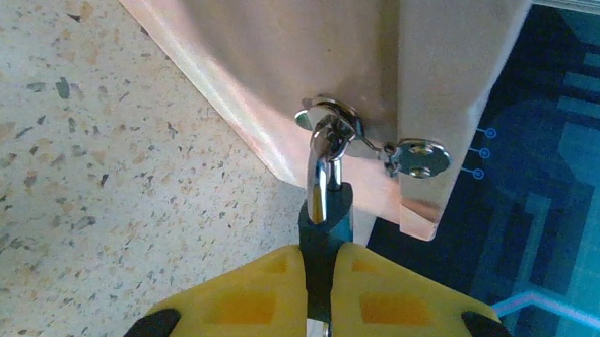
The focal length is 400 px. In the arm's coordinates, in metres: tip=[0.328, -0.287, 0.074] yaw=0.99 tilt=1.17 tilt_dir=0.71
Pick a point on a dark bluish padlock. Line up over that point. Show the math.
Dark bluish padlock: pixel (324, 234)
Going straight down, the gripper lands at: (121, 183)
Offset right in the picture ≈ 0.000 m
Offset up in the picture ≈ 0.014 m, after correcting for the viewing angle (in raw pixels, the point is below the landing spot)
Picture right, in the arm's axes = (cos(yaw), sin(yaw)) = (cos(0.99), sin(0.99)) = (0.549, 0.836)
Picture up, in the arm's axes = (-sin(yaw), cos(yaw)) = (-0.836, 0.549)
Move = offset right × picture right + offset up × picture up = 0.000 × (0.549, 0.836) + 0.014 × (-0.836, 0.549) = (-0.012, 0.008) m
Target = tip + move = (0.328, -0.287) + (-0.012, 0.008) = (0.316, -0.279) m
Length of the move = √((-0.012)² + 0.008²) = 0.014 m
Lined up to begin with (within 0.02 m)? 0.014 < 0.02, so yes
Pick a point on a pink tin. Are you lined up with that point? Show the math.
Pink tin: pixel (293, 1)
Going straight down, the gripper lands at: (121, 183)
Offset right in the picture ≈ 0.017 m
Offset up in the picture ≈ 0.056 m
Picture right, in the arm's axes = (cos(yaw), sin(yaw)) = (cos(0.99), sin(0.99)) = (0.549, 0.836)
Picture up, in the arm's axes = (-sin(yaw), cos(yaw)) = (-0.836, 0.549)
Move = offset right × picture right + offset up × picture up = 0.017 × (0.549, 0.836) + 0.056 × (-0.836, 0.549) = (-0.037, 0.045) m
Target = tip + move = (0.328, -0.287) + (-0.037, 0.045) = (0.291, -0.242) m
Length of the move = √((-0.037)² + 0.045²) = 0.058 m
Lined up (within 0.02 m)? 0.058 ≥ 0.02, so no
